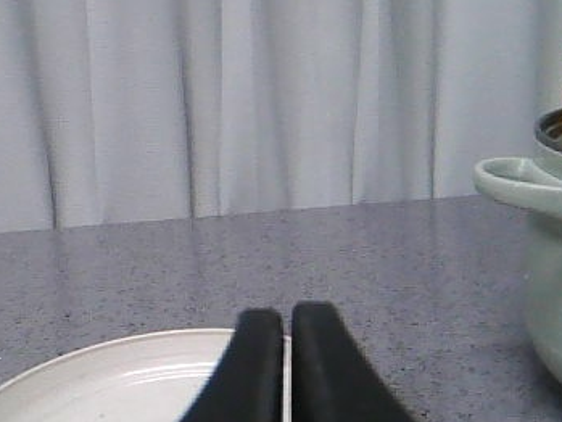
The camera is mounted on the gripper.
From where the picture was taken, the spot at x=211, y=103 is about 75.6cm away.
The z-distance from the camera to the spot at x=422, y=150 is 79.4cm.
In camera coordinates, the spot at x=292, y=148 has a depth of 78.0cm.
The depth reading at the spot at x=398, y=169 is 78.9cm.
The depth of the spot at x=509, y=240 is 66.2cm.
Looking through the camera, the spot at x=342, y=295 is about 56.4cm away.
